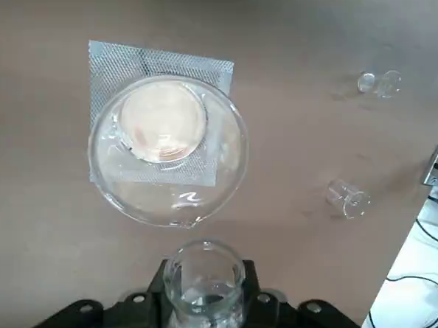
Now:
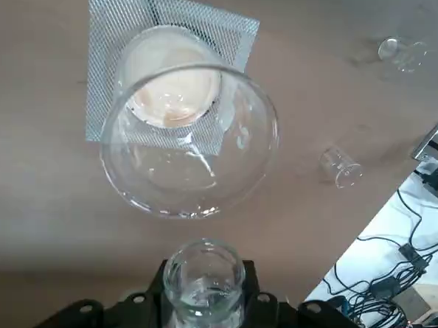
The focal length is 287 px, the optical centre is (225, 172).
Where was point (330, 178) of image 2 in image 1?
[339, 211]
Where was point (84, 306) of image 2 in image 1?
on the gripper
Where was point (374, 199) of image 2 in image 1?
[394, 231]
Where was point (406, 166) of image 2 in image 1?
[418, 193]
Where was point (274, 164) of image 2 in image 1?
[280, 203]
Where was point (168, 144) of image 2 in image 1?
[164, 177]
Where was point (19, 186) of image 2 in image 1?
[35, 244]
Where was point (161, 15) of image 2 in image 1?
[152, 67]
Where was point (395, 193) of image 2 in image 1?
[415, 223]
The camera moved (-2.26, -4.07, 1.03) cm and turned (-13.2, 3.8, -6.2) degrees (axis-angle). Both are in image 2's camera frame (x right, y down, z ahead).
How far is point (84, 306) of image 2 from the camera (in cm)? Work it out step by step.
In image 1: it moves with the camera, so can't triangulate
Estimated depth: about 10.1 cm
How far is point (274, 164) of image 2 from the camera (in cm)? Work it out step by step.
In image 1: (280, 203)
Lens distortion: small
Without the rotation = (280, 203) rotated by (13.2, -3.8, 6.2) degrees = (260, 141)
Shift in y = 141 - 164 = -23 px
Pixels from centre = 141 - 172 = -31 px
Depth = (focal length * move down - pixels from centre * move ahead) / shift = (287 * (-4.07) - (-31) * 1.03) / (-23) = (-1168.09 - (-31.93)) / (-23) = -1136.16 / (-23) = 49.4 cm
